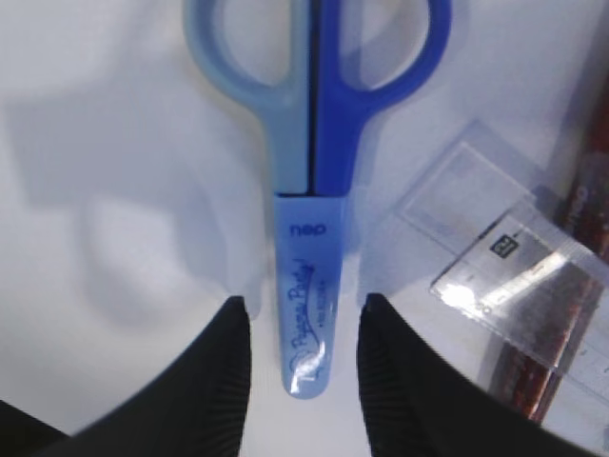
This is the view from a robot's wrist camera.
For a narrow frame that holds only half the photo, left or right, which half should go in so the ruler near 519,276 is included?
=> right
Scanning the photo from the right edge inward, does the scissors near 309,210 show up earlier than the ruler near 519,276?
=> no
